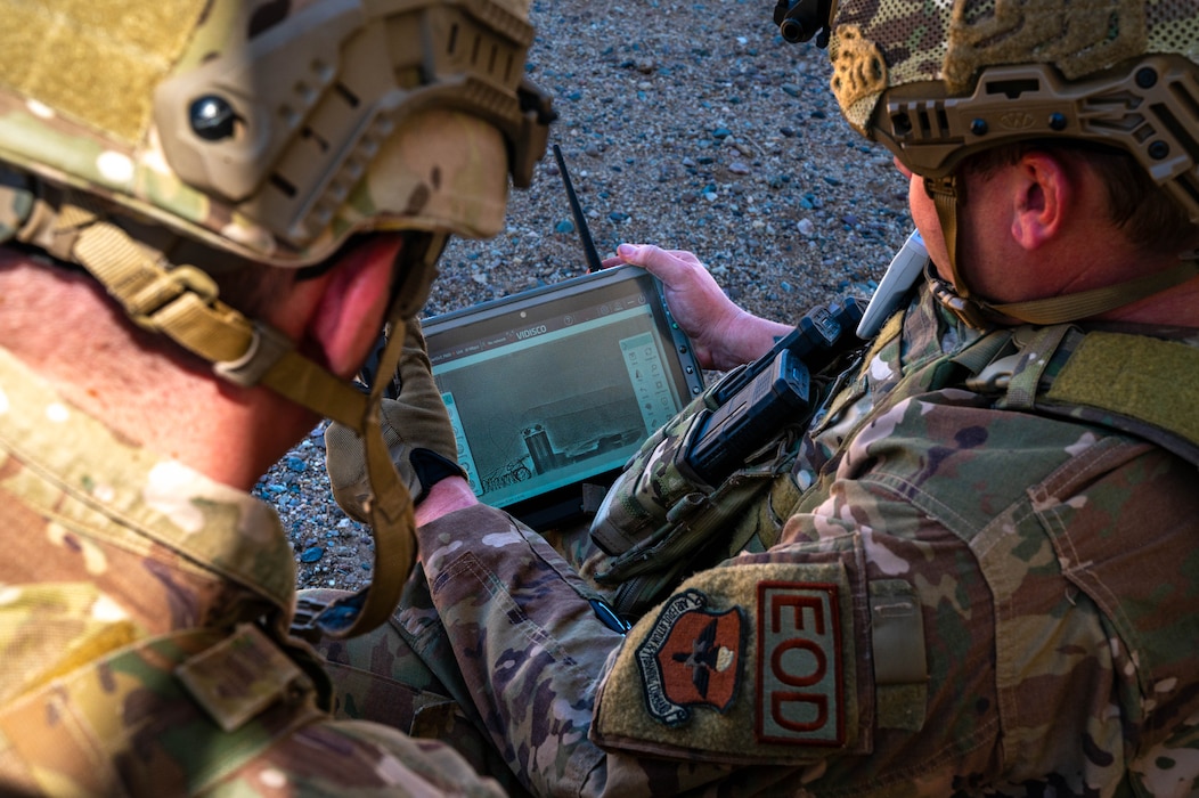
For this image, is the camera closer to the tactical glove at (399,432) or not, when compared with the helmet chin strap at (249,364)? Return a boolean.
False
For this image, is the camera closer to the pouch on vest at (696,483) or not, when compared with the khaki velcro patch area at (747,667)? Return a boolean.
False
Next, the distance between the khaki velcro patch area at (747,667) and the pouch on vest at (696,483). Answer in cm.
Around 24.6 centimetres
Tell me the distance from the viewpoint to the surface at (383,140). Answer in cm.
Around 72.5 centimetres
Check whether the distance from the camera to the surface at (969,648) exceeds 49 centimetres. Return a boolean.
True
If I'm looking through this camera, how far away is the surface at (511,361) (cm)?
Around 119.2 centimetres
